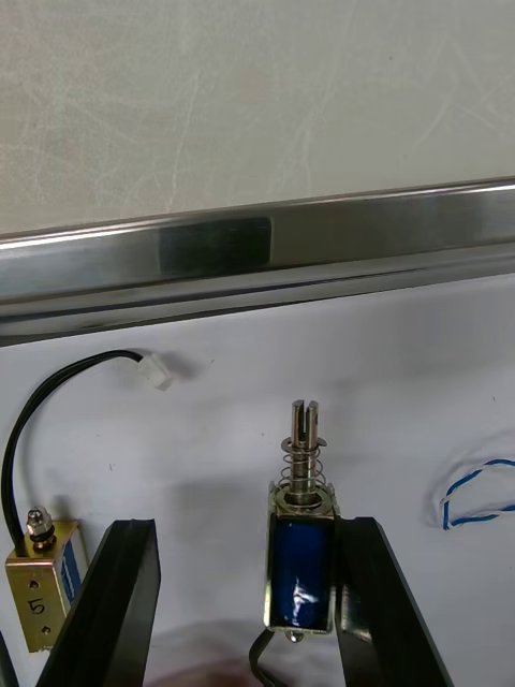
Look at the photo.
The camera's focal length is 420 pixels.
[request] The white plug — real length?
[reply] 1.0 cm
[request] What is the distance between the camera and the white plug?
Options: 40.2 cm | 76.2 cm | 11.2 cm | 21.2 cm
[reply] 11.2 cm
